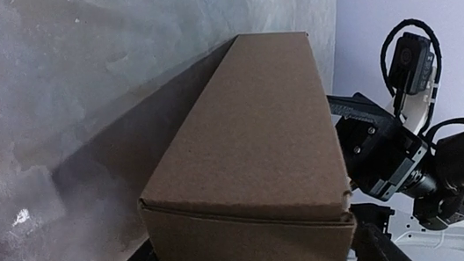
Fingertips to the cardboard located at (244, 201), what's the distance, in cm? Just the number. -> 3.9
